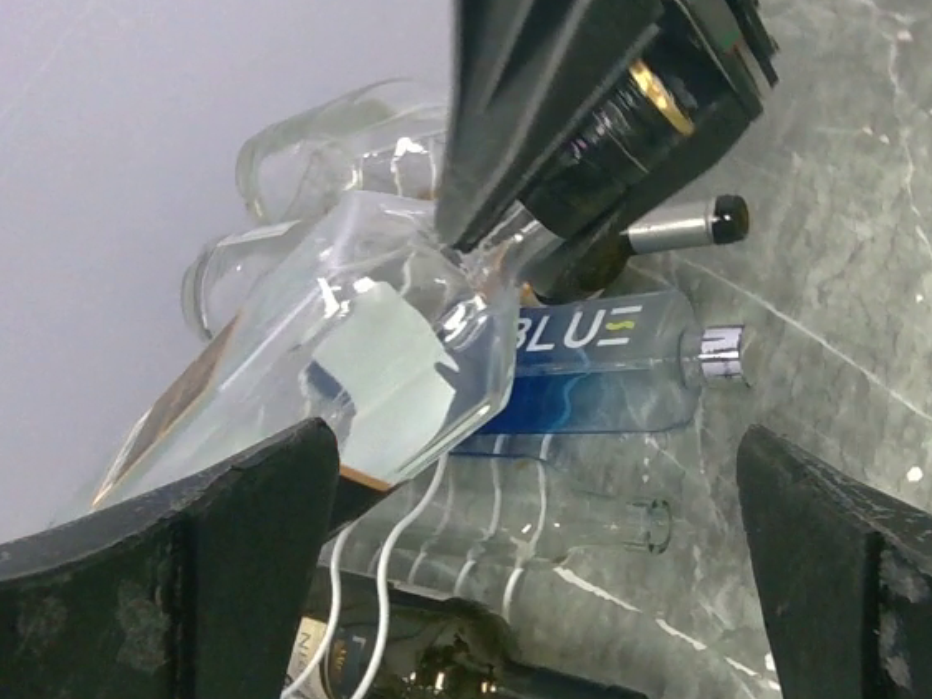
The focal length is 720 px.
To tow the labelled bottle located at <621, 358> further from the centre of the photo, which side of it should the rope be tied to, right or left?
Right
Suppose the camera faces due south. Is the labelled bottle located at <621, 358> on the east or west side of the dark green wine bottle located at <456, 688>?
West
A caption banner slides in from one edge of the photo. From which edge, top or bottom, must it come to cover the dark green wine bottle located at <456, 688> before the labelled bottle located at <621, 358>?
Bottom
